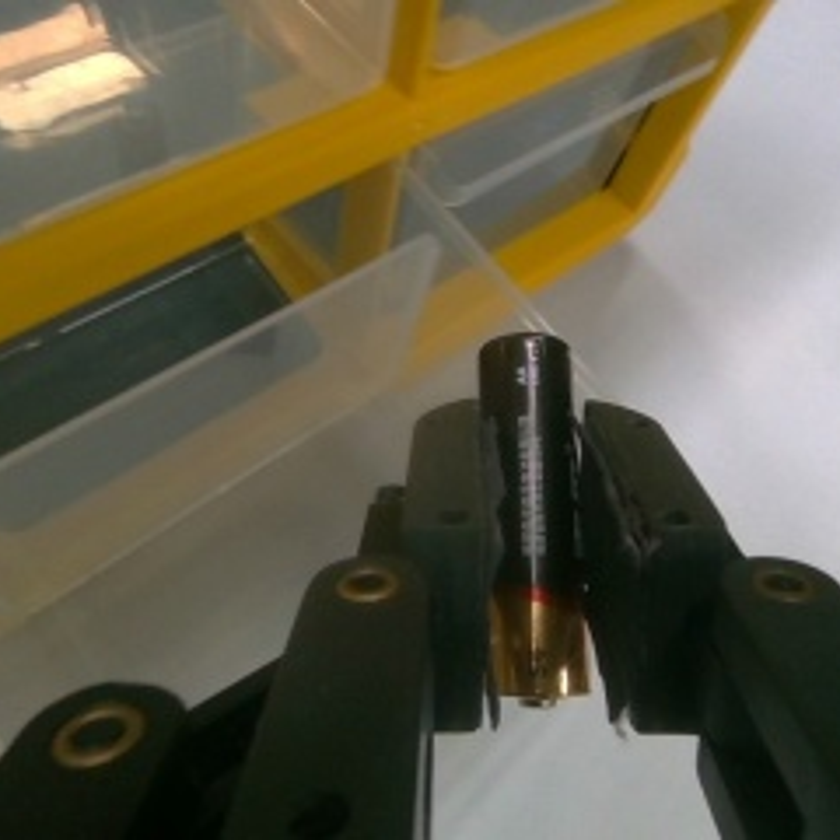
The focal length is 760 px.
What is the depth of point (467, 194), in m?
0.177
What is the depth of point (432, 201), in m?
0.161
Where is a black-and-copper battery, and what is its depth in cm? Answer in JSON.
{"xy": [537, 638], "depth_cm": 9.3}
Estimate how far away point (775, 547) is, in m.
0.266
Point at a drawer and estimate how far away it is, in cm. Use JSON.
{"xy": [89, 99], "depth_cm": 11.3}
